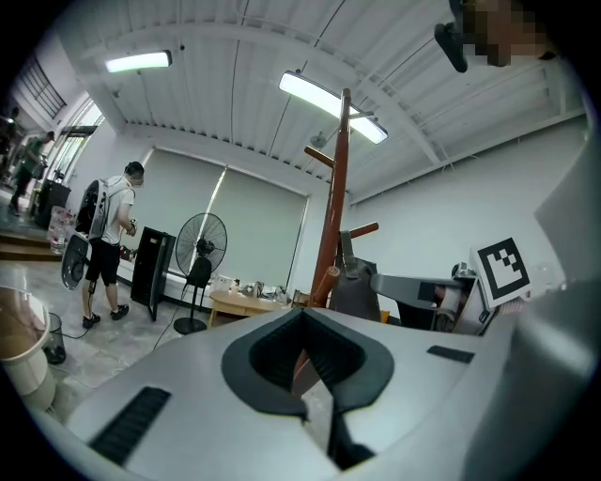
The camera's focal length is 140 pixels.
From the camera, how far is the surface at (289, 213)? A rough figure will do.
2.8 meters
Where in the image do you see a stand, and how far from the camera (in m)? Don't guess: give 'unknown' if it isn't shown.
(337, 187), 0.3 meters
Quick check: how far is the surface at (267, 300) from the surface at (255, 300)? A rough figure will do.
0.2 meters
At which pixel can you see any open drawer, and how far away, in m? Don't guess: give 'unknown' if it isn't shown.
unknown
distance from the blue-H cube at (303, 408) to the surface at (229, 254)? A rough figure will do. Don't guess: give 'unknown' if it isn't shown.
unknown
